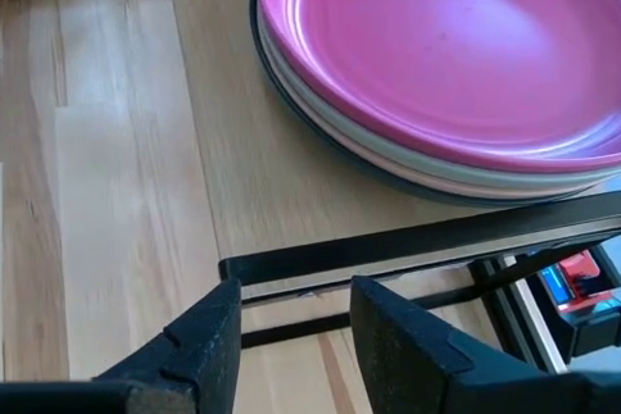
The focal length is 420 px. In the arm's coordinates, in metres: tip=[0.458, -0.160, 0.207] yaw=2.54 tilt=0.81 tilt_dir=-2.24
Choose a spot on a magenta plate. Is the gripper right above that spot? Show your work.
Magenta plate: at (502, 80)
Going straight down, the gripper lands at: (250, 375)
Error right in the image ≈ 0.096 m
Error up in the image ≈ 0.104 m
Image right, in the arm's axes = (cos(yaw), sin(yaw)) = (cos(2.54), sin(2.54)) = (-0.824, 0.566)
Image up, in the arm's axes = (-sin(yaw), cos(yaw)) = (-0.566, -0.824)
Move = error right * image right + error up * image up = 0.096 * (-0.824, 0.566) + 0.104 * (-0.566, -0.824) = (-0.138, -0.031) m
Target = tip + move = (0.458, -0.160) + (-0.138, -0.031) = (0.320, -0.191) m
Distance to move = sqrt((-0.138)^2 + (-0.031)^2) = 0.141 m
Lined up (within 0.02 m)? 0.141 >= 0.02, so no
